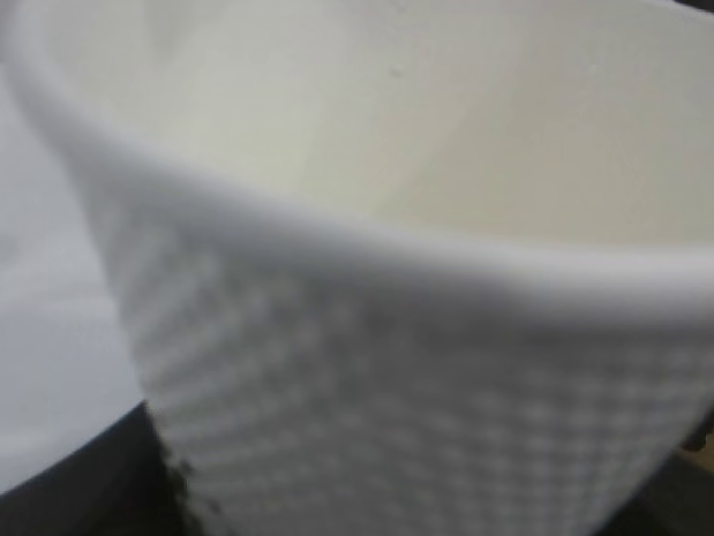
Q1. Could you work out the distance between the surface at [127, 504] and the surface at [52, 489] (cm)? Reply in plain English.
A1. 1 cm or so.

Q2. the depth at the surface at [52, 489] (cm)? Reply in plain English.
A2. Depth: 7 cm.

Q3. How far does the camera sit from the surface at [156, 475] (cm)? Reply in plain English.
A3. Looks like 8 cm.

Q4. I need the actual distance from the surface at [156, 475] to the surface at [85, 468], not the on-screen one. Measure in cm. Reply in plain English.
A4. Straight line: 1 cm.

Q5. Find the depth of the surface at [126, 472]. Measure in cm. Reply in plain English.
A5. It's 8 cm away.

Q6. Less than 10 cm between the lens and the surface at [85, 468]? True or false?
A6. true

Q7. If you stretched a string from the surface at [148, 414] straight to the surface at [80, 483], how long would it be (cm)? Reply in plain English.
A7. I'd say 2 cm.

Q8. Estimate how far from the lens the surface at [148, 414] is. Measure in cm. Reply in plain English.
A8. Around 9 cm.

